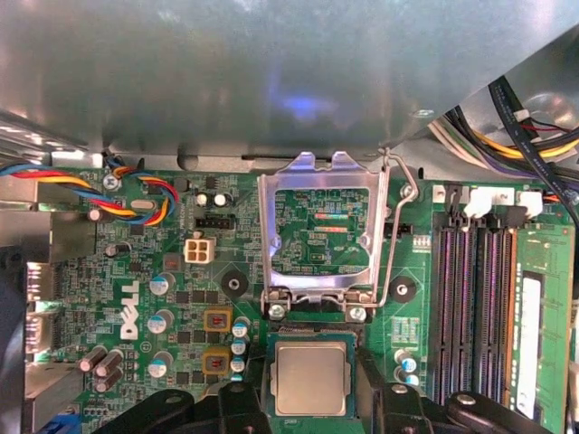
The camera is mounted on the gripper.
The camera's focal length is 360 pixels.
How far are the motherboard at (x=417, y=316) and the cpu at (x=311, y=379) from each other? Use mm. Return JSON. Answer: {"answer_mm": 55}
what is distance of the cpu at (x=311, y=379) to the camera
Use mm. Return JSON. Answer: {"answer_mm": 147}
Is the spot at (x=384, y=130) further away from the camera than the motherboard at (x=417, y=316)? Return JSON. Answer: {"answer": false}
i need the depth for the spot at (x=560, y=199)
Use mm. Return JSON. Answer: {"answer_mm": 144}
How far is the spot at (x=325, y=346) to the spot at (x=159, y=195)? Use mm. Return JSON. Answer: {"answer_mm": 97}
